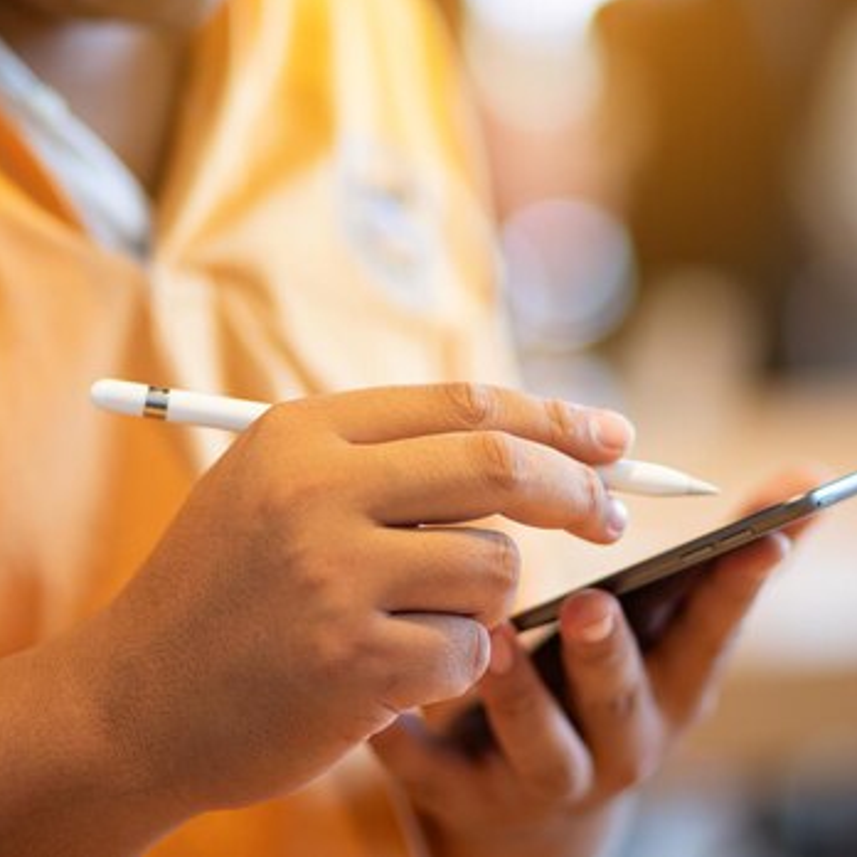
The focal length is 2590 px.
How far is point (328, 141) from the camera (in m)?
0.875
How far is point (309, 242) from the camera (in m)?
0.834
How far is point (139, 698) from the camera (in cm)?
63.2
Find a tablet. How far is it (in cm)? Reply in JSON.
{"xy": [685, 562], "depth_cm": 67.9}
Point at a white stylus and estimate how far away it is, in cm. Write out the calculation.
Position in the image: (252, 410)
Endpoints: (89, 390), (715, 488)
Size in the image = sqrt((715 - 89)^2 + (488 - 390)^2) = 634 px
Real size ≈ 16.4 cm
Depth = focal length * real size / size in the image = 2590 * 16.4 / 634 = 67.0 cm
